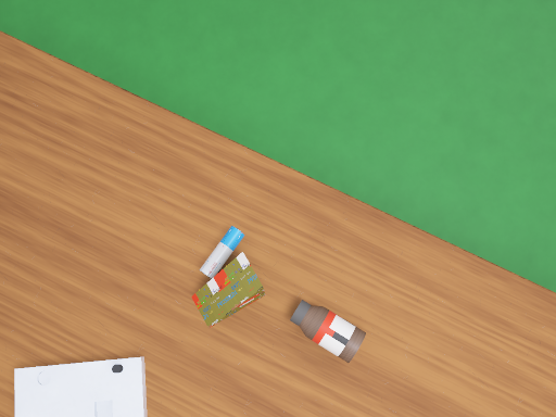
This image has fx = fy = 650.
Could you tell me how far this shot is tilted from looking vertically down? 12 degrees
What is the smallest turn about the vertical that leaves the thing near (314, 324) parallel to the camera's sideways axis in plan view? 32 degrees
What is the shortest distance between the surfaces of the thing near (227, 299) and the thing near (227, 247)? 0.4 cm
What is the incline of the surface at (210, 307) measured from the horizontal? 53 degrees
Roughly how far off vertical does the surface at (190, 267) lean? 90 degrees
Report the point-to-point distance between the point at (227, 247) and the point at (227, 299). 7.6 cm
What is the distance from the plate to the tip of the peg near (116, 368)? 1.4 cm
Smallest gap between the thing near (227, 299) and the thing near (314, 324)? 4.3 cm
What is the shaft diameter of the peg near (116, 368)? 1.0 cm
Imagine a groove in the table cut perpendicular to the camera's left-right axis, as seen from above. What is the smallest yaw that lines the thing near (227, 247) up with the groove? 36 degrees
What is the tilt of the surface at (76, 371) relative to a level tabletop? 0 degrees
